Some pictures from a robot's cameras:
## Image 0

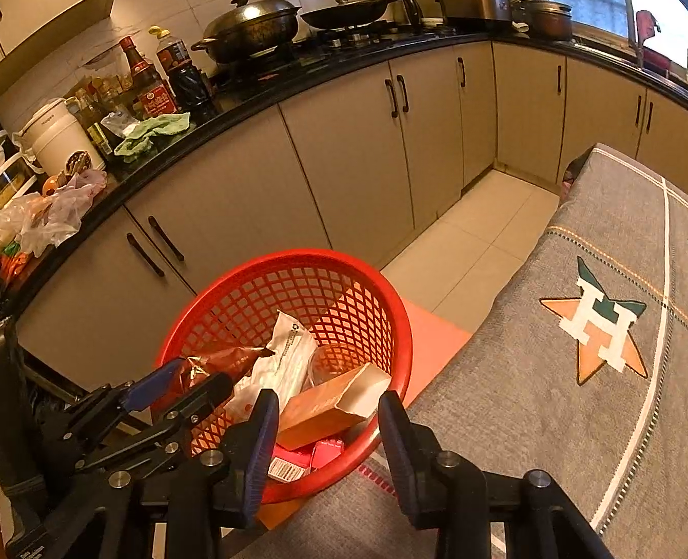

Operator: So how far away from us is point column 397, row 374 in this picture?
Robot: 0.177 m
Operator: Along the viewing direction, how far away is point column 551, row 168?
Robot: 1.257 m
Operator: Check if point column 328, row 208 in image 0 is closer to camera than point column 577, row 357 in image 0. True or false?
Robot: false
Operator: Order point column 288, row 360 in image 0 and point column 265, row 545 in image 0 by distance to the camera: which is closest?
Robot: point column 265, row 545 in image 0
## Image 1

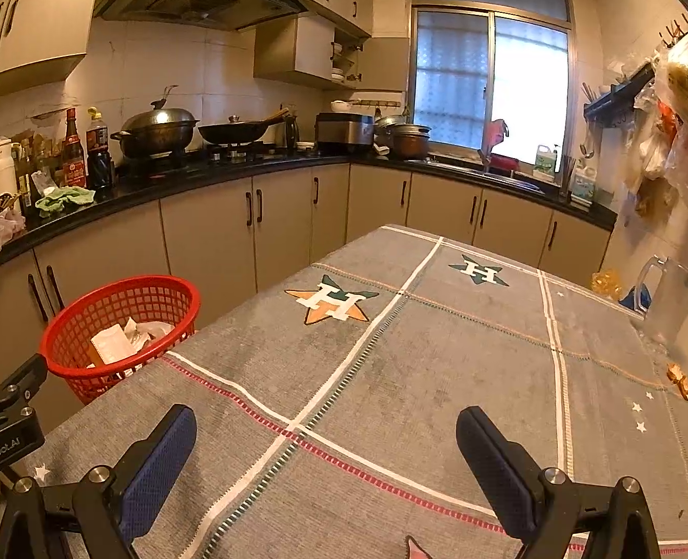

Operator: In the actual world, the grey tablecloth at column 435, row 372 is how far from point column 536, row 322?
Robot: 0.203 m
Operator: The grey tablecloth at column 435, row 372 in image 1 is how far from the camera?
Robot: 0.267 m
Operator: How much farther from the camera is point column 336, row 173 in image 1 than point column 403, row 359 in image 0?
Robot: 1.416 m
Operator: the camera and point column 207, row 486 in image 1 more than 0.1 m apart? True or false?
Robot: true
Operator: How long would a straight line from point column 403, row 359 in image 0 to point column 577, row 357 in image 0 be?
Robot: 0.123 m
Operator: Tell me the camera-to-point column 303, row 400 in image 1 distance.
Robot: 0.225 m
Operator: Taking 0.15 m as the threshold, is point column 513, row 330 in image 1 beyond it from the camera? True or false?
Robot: true
